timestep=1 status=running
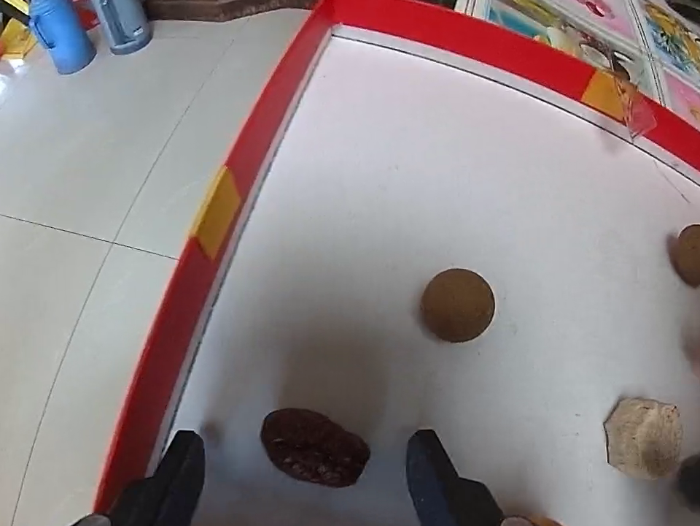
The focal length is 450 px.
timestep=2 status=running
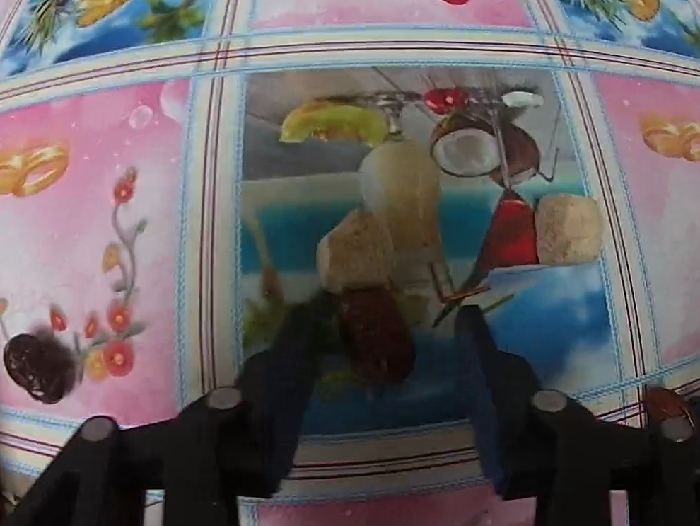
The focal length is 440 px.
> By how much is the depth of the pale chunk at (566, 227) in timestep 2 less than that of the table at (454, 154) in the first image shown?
3.0 cm
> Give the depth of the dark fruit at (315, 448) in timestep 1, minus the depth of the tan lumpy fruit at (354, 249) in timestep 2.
-2.1 cm
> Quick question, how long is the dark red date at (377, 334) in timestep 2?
~3.0 cm
